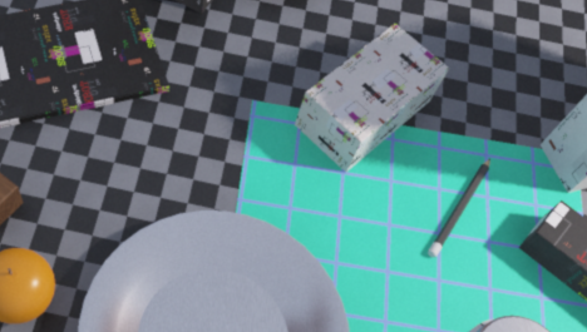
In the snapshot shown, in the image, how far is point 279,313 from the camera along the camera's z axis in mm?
679

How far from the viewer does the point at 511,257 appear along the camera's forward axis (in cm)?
75.1

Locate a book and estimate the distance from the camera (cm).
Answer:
[60, 59], 75.9 cm

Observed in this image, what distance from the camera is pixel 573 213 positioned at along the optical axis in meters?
0.740

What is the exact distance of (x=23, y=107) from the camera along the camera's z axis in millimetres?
726

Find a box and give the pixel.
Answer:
(369, 97)

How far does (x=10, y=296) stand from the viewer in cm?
59.2

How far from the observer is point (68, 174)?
27.98 inches

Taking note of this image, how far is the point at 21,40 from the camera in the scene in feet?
2.500

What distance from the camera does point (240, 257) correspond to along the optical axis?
27.26 inches
